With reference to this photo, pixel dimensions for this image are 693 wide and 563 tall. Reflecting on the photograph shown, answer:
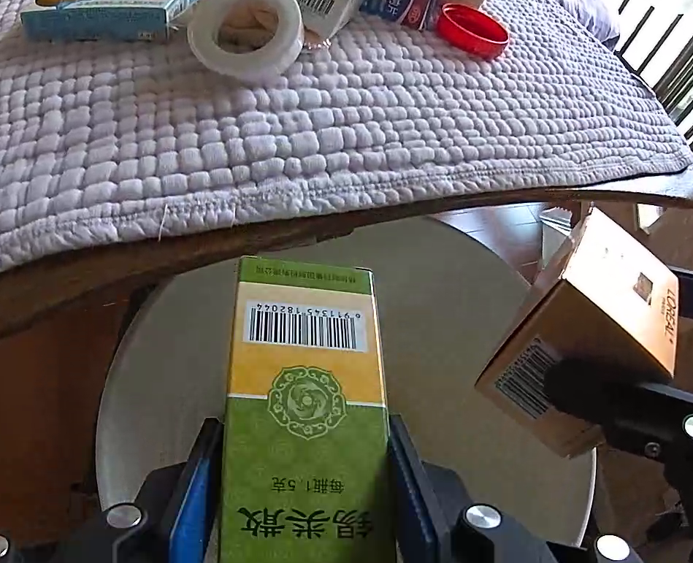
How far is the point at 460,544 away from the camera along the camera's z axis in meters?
0.072

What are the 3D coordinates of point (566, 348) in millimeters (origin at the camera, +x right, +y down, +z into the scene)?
(64, 18, 118)

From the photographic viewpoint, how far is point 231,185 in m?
0.157

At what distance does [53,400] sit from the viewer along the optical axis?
2.178 feet

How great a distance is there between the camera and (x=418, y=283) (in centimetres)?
28.6

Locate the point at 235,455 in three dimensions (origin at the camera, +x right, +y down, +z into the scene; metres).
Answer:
(-0.025, 0.039, 0.093)

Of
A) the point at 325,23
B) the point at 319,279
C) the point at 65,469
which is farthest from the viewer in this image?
the point at 65,469

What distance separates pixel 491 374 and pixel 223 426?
0.087 meters

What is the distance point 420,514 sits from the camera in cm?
7.9

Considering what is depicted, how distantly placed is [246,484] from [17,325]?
0.095 metres

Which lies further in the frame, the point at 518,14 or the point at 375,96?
the point at 518,14

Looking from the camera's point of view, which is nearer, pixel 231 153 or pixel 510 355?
pixel 510 355

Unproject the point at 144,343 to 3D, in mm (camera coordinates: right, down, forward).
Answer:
(-97, 29, 199)

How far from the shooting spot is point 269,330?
11.5cm

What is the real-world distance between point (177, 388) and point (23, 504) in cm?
68.0

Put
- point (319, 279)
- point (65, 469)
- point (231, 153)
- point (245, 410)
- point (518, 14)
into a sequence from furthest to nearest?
1. point (65, 469)
2. point (518, 14)
3. point (231, 153)
4. point (319, 279)
5. point (245, 410)

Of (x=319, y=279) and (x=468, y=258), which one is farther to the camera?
(x=468, y=258)

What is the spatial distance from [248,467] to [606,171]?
0.812 ft

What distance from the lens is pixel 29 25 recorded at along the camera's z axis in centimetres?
16.8

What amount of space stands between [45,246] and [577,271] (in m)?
0.166

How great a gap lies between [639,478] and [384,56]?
1024 millimetres

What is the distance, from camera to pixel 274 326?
116 millimetres

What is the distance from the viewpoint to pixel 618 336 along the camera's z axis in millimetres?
106
